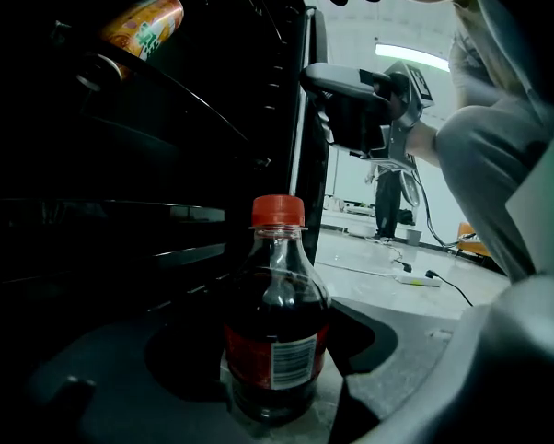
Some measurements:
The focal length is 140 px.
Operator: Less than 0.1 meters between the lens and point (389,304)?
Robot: Nope
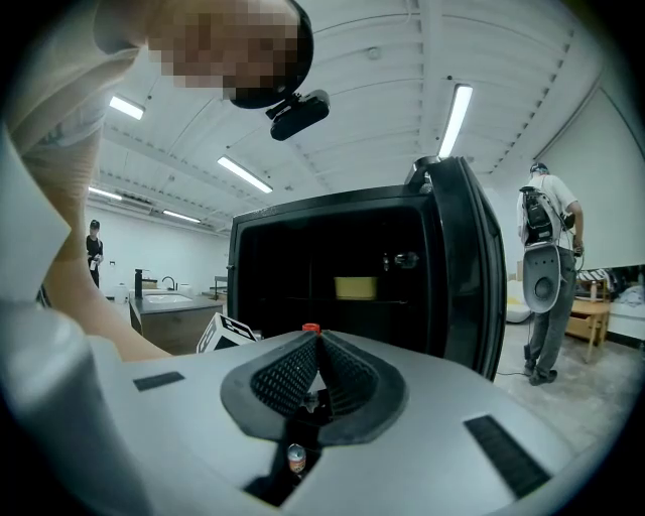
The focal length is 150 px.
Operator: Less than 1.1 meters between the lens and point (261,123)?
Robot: Nope
